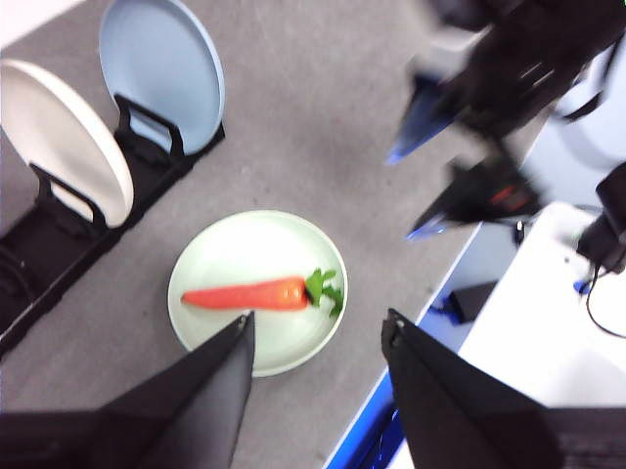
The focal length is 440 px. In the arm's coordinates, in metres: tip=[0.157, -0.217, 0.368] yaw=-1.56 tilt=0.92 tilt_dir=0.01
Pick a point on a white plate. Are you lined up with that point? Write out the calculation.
White plate: pixel (250, 246)
Where the gripper would land, going straight down: (321, 460)
Gap right in the picture ≈ -0.086 m
Gap up in the picture ≈ 0.234 m
Picture right, in the arm's axes = (cos(yaw), sin(yaw)) = (cos(-1.56), sin(-1.56)) = (0.011, -1.000)
Picture up, in the arm's axes = (-sin(yaw), cos(yaw)) = (1.000, 0.011)
Move = gap right × picture right + gap up × picture up = -0.086 × (0.011, -1.000) + 0.234 × (1.000, 0.011) = (0.233, 0.089) m
New position = tip + move = (0.157, -0.217) + (0.233, 0.089) = (0.390, -0.128) m
Distance to move = √(0.233² + 0.089²) = 0.249 m
Lined up (within 0.02 m)? 0.249 ≥ 0.02, so no
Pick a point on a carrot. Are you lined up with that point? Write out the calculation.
Carrot: pixel (290, 293)
Where the gripper would land, going straight down: (321, 460)
Gap right in the picture ≈ -0.035 m
Gap up in the picture ≈ 0.165 m
Picture right, in the arm's axes = (cos(yaw), sin(yaw)) = (cos(-1.56), sin(-1.56)) = (0.011, -1.000)
Picture up, in the arm's axes = (-sin(yaw), cos(yaw)) = (1.000, 0.011)
Move = gap right × picture right + gap up × picture up = -0.035 × (0.011, -1.000) + 0.165 × (1.000, 0.011) = (0.165, 0.037) m
New position = tip + move = (0.157, -0.217) + (0.165, 0.037) = (0.322, -0.180) m
Distance to move = √(0.165² + 0.037²) = 0.169 m
Lined up (within 0.02 m)? 0.169 ≥ 0.02, so no
